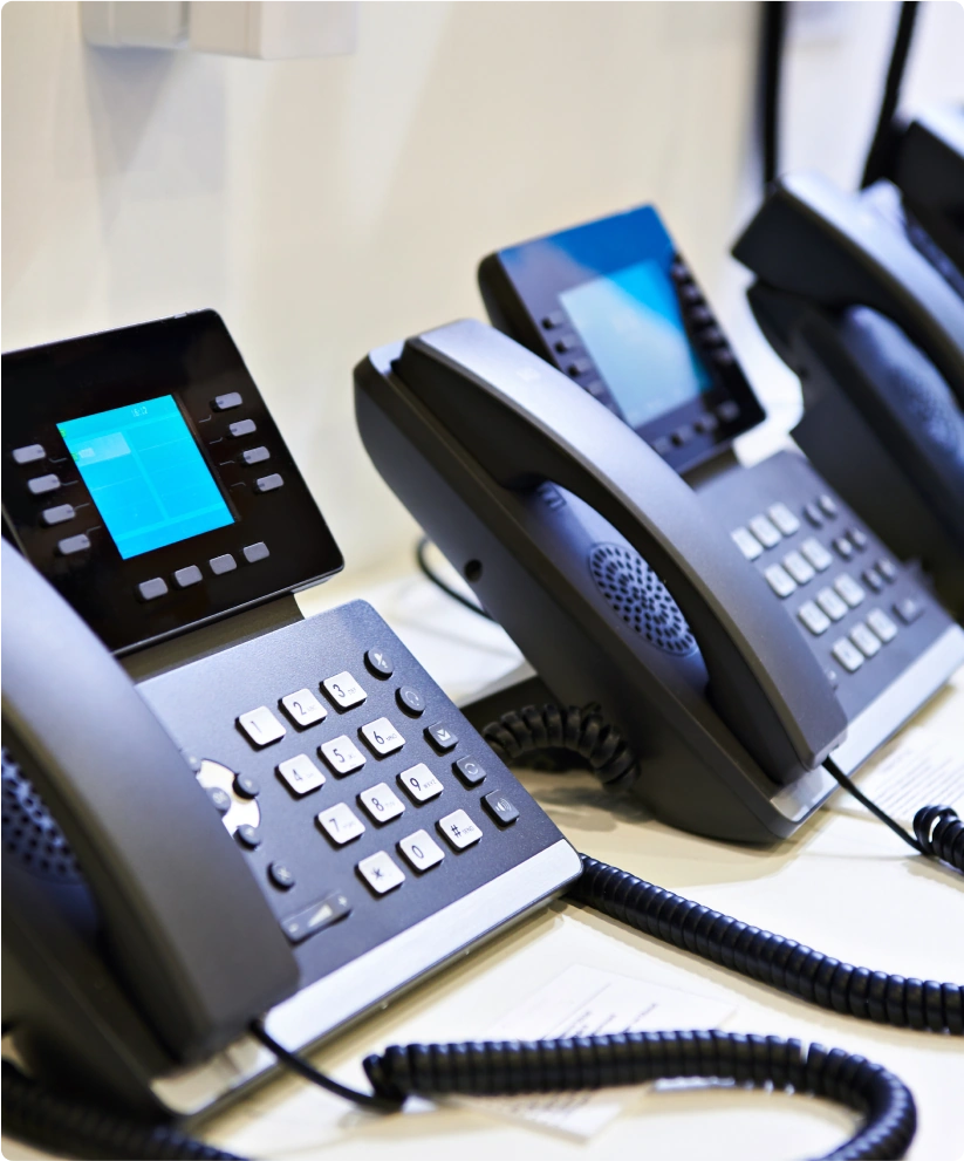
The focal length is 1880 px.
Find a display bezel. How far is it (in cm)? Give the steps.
Pixel: (606, 255)
Opposite edges: (526, 241), (744, 431)
Size in pixels = sqrt((744 - 526)^2 + (431 - 241)^2) = 289 px
Physical size: about 12.7 cm
Depth = focal length * physical size / size in pixels = 1880 * 12.7 / 289 = 82.6 cm
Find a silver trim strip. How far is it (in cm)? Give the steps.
Pixel: (373, 979)
Opposite edges: (165, 1103), (576, 856)
Size in pixels = sqrt((576 - 165)^2 + (1103 - 856)^2) = 480 px
Physical size: about 14.4 cm
Depth = focal length * physical size / size in pixels = 1880 * 14.4 / 480 = 56.4 cm
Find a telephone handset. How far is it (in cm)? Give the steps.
Pixel: (647, 517)
Opposite edges: (443, 330), (836, 742)
Size in pixels = sqrt((836 - 443)^2 + (742 - 330)^2) = 569 px
Physical size: about 20.2 cm
Depth = focal length * physical size / size in pixels = 1880 * 20.2 / 569 = 66.7 cm
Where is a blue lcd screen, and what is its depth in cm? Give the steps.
Pixel: (147, 475)
Opposite edges: (93, 416), (198, 533)
Size in pixels = sqrt((198 - 93)^2 + (533 - 416)^2) = 157 px
Physical size: about 5.2 cm
Depth = focal length * physical size / size in pixels = 1880 * 5.2 / 157 = 62.3 cm
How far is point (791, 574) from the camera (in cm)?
78.3
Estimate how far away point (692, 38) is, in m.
1.012
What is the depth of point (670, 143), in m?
1.028
